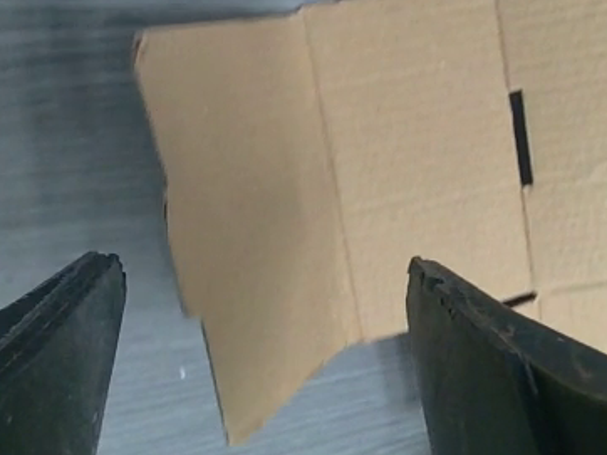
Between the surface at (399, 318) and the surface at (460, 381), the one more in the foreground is the surface at (460, 381).
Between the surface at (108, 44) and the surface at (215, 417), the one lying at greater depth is the surface at (215, 417).
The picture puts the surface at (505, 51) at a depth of 7.8 inches.
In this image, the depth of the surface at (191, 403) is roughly 8.2 inches.
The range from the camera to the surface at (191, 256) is 7.4 inches.
